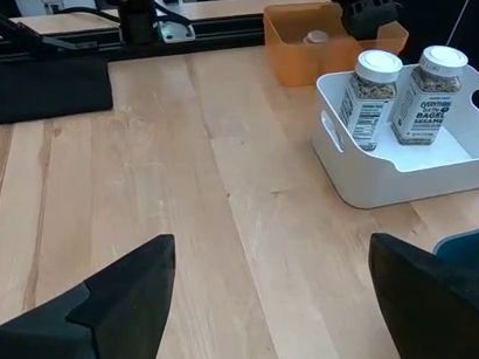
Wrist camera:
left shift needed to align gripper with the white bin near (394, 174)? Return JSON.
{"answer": false}

